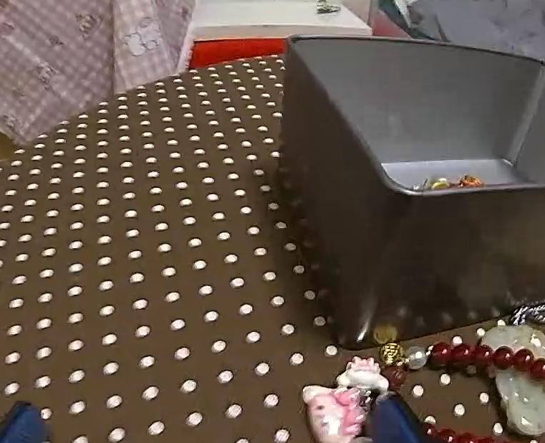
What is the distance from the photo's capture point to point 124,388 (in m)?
0.124

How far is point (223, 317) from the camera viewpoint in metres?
0.147

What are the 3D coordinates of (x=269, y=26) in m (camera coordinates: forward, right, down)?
(1.259, 0.008, -0.594)

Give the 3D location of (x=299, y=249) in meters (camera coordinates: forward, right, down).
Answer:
(0.171, 0.011, 0.011)

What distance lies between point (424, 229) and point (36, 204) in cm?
16.4

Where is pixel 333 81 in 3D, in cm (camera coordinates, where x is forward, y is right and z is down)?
(17.3, 2.6, -5.7)

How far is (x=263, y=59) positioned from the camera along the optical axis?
11.87 inches

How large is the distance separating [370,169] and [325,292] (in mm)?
63

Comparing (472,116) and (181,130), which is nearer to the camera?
(472,116)

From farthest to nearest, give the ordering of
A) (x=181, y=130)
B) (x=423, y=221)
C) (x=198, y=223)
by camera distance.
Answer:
(x=181, y=130)
(x=198, y=223)
(x=423, y=221)

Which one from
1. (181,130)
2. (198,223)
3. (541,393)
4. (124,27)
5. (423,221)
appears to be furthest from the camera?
(124,27)

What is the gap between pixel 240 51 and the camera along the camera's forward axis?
1.257m

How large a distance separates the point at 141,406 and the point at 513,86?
217 mm

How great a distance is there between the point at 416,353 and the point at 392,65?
0.114 metres

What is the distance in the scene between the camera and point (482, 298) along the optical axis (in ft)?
0.460

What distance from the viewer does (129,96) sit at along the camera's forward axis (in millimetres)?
256

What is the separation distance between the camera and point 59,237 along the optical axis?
0.552 feet

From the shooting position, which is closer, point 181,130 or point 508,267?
point 508,267

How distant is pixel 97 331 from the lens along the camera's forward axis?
0.138 metres

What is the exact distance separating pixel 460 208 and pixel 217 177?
0.122 m

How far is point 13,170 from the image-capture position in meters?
0.200

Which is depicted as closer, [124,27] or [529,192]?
[529,192]

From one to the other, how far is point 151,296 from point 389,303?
8.1 centimetres
